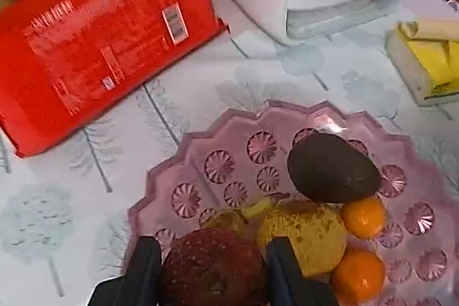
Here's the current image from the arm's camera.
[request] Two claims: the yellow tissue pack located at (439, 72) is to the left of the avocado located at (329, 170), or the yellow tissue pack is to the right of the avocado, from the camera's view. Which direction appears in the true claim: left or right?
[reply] Right
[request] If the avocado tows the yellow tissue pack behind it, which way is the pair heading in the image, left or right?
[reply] Left
